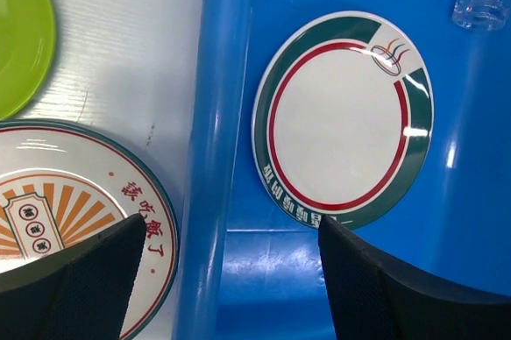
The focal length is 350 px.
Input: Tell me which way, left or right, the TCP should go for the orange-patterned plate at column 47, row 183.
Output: Left, I think.
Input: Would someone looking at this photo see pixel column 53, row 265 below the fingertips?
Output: Yes.
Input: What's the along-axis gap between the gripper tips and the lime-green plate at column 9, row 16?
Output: 14.7 cm in the pointing direction.
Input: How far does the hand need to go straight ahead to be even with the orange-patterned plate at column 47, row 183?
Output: 7.8 cm or so.
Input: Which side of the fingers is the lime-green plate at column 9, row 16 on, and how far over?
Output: Estimate: 15.2 cm left.
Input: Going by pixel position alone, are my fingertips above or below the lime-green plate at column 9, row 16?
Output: The fingertips appear below the lime-green plate at column 9, row 16 in the photo.
